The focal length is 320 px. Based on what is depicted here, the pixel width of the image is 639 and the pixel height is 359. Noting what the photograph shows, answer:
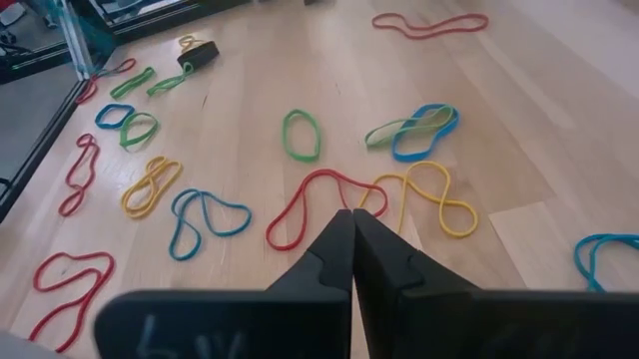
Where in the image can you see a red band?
(305, 207)

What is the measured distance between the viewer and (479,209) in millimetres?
220

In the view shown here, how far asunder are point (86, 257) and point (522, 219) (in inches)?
13.80

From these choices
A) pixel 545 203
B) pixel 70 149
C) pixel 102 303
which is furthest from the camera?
pixel 70 149

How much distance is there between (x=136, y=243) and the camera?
0.283 meters

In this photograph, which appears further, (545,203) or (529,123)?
(529,123)

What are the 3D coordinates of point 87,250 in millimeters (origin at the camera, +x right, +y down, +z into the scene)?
(-210, 67, 293)

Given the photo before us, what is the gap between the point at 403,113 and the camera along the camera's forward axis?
0.302m

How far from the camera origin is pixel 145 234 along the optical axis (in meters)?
0.287

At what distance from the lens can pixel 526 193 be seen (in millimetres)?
219

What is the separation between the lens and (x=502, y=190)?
8.85 inches

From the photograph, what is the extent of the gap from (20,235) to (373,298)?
0.412 meters

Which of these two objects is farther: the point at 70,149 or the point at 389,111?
the point at 70,149

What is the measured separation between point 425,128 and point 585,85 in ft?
0.440

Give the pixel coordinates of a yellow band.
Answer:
[429, 194]

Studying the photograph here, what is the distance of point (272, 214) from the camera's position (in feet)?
0.867

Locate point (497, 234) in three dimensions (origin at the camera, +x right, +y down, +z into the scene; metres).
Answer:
(0.114, 0.036, 0.206)

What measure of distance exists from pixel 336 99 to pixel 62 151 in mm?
369

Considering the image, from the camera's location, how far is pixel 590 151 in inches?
8.93
